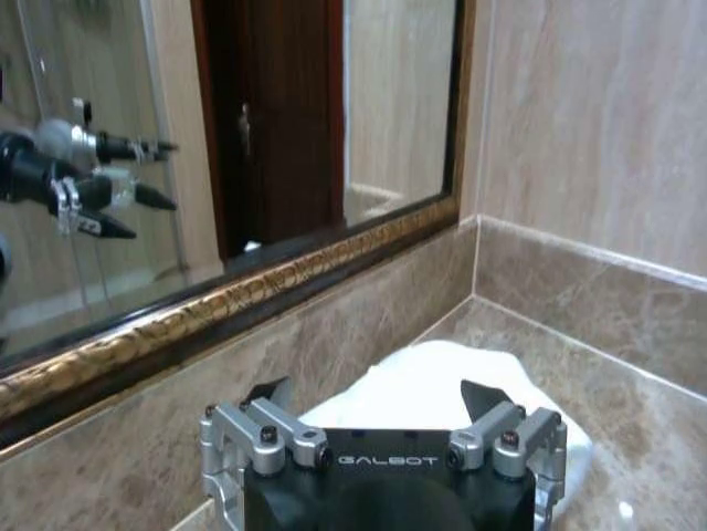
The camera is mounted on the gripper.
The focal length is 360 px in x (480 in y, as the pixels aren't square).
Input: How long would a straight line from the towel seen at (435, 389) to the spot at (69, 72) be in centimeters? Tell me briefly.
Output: Around 221.0cm, point to point.
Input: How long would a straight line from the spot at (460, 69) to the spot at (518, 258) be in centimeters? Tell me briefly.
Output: Best guess: 26.7cm.
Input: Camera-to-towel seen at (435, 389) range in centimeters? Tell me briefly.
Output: Roughly 38.8cm.
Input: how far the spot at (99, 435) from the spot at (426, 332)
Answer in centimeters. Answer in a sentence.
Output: I'd say 45.2cm.
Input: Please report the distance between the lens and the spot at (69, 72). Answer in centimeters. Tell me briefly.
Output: 178.1cm from the camera.
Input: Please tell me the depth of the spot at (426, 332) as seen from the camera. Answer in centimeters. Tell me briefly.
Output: Approximately 60.4cm.
